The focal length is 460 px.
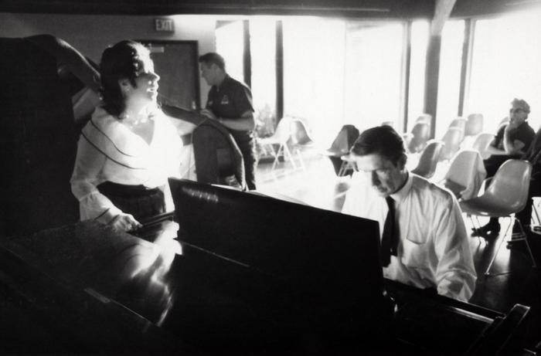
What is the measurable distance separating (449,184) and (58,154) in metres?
3.84

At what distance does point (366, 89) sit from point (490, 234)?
5976 mm

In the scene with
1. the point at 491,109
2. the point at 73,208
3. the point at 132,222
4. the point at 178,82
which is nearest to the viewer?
the point at 132,222

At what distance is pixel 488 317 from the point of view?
1.18 meters

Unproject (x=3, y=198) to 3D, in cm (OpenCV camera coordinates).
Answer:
(-143, 11, 246)

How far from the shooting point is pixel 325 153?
708cm

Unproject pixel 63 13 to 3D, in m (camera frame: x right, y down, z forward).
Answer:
(-3.10, -2.47, 6.87)

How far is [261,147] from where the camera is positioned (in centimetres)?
921

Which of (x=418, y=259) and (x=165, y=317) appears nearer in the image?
(x=165, y=317)

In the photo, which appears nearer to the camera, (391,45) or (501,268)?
(501,268)

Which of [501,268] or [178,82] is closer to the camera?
[501,268]

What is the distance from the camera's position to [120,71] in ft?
6.36

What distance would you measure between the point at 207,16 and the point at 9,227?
641 cm

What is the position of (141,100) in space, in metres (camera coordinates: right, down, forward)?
(-0.56, -0.34, 2.00)

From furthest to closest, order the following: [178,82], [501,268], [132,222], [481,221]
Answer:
[178,82] > [481,221] > [501,268] > [132,222]

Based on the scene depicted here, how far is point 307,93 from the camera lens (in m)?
9.89

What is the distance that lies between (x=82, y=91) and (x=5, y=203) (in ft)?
2.42

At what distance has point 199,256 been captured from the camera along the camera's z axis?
5.09ft

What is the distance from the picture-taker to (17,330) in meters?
1.44

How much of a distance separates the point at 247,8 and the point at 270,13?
450mm

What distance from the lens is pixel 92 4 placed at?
686cm

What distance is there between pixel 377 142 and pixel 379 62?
29.3 feet

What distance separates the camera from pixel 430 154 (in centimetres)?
554
